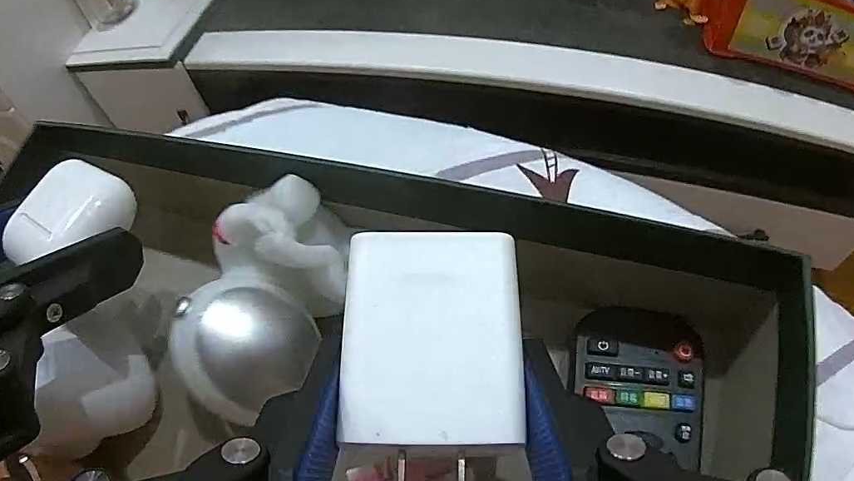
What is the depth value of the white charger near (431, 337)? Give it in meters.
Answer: 0.110
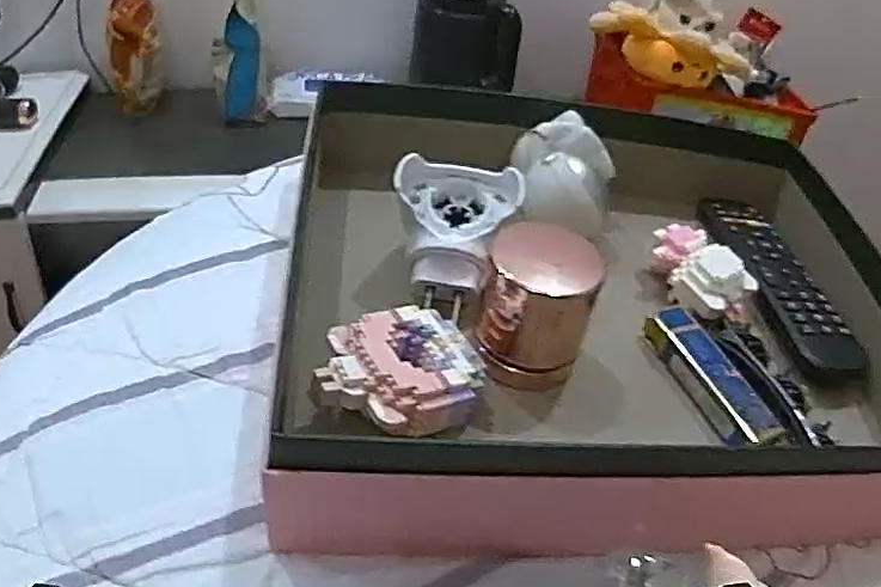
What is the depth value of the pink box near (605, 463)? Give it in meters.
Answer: 0.215
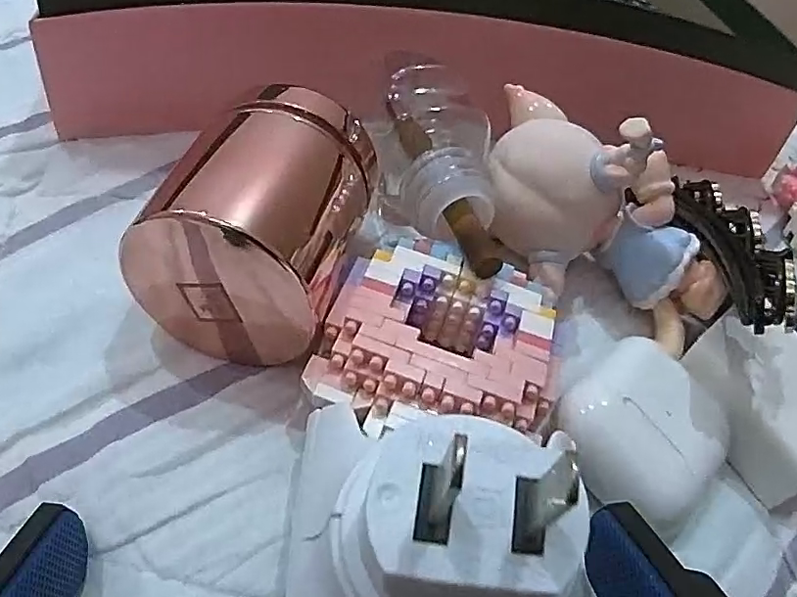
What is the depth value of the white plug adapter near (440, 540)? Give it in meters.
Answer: 0.069
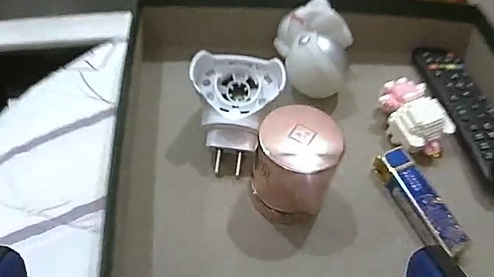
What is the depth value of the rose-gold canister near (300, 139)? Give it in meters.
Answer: 0.234
